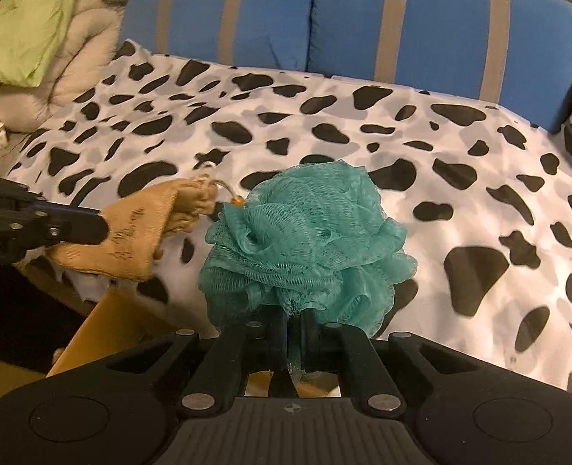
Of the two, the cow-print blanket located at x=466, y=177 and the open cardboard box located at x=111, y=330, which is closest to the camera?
the open cardboard box
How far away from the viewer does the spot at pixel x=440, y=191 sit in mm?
roughly 380mm
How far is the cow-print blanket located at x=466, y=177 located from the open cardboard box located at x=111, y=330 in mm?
roughly 497mm
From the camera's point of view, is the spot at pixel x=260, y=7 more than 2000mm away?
no
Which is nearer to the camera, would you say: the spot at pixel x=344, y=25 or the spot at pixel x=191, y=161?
the spot at pixel x=191, y=161
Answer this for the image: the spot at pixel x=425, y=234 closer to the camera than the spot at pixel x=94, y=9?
yes
